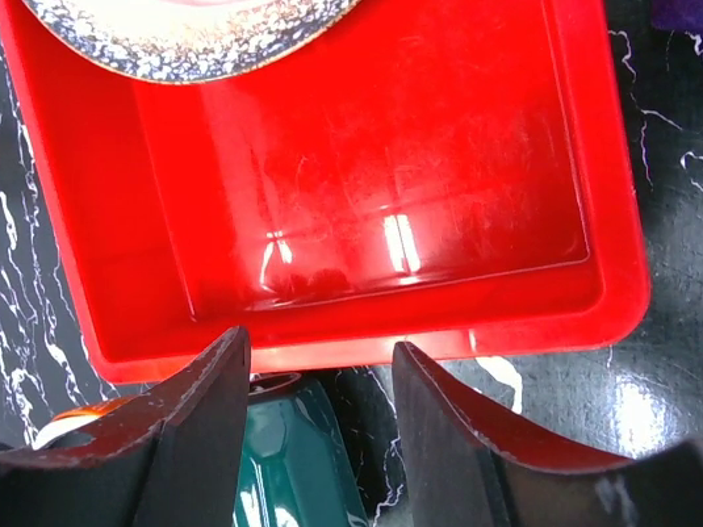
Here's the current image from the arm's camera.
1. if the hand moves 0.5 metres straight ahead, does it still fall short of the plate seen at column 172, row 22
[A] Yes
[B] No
B
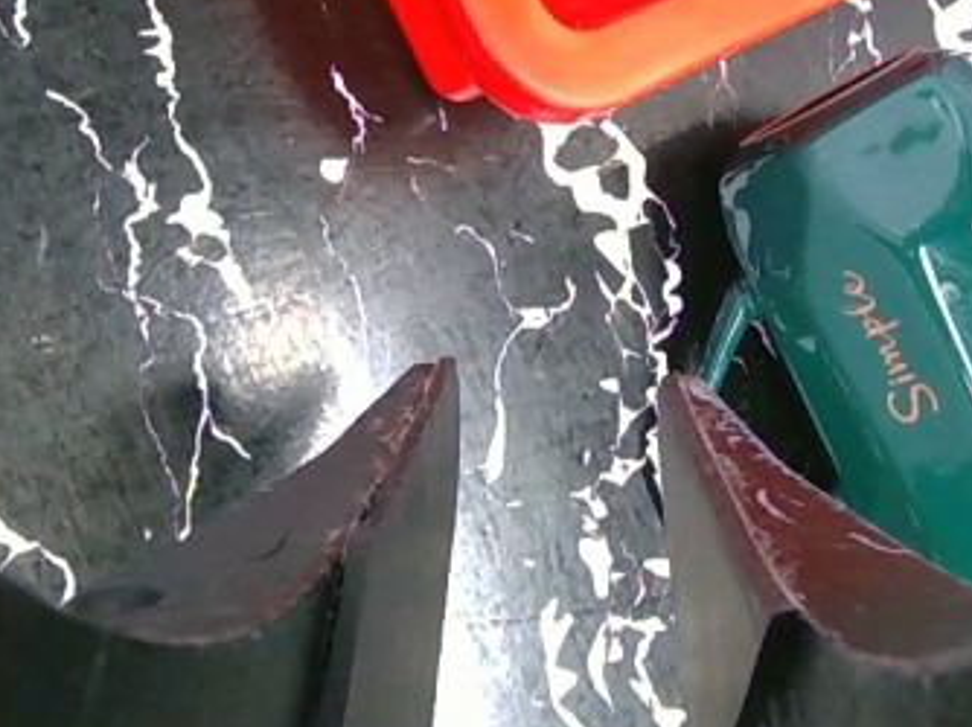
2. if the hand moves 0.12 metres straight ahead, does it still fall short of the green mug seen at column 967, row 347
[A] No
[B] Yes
A
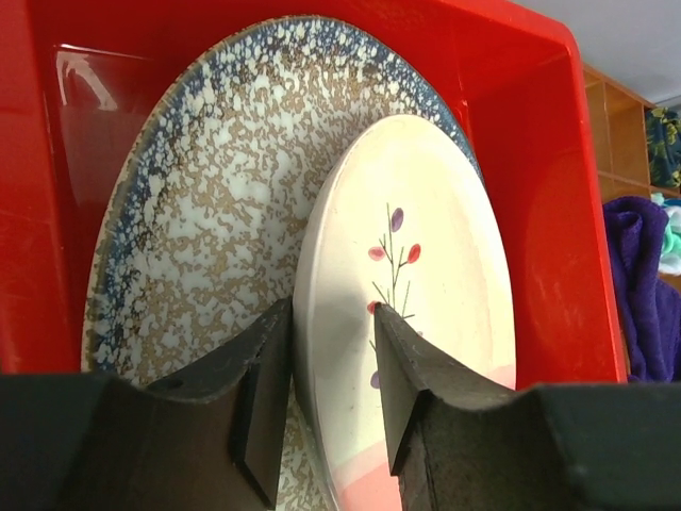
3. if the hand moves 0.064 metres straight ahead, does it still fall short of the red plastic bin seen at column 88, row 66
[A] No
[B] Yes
B
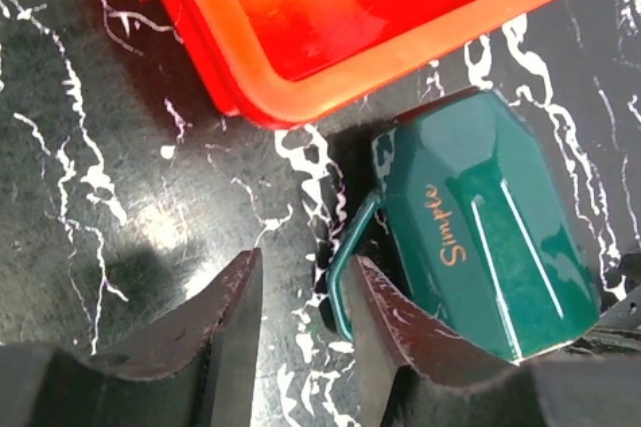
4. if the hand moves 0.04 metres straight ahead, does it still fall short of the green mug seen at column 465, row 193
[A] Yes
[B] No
A
